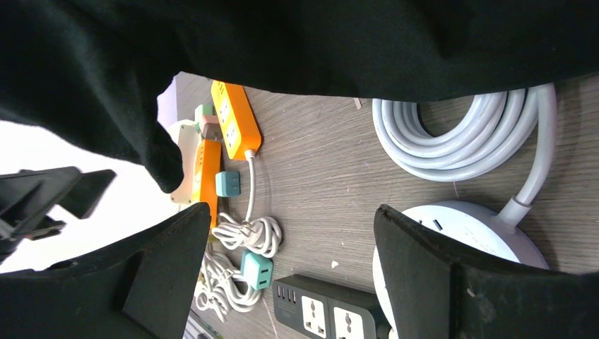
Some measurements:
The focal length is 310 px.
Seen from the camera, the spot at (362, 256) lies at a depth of 28.8 cm.
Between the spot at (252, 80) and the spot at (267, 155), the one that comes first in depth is the spot at (252, 80).
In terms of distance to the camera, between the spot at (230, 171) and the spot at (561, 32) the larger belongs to the spot at (230, 171).
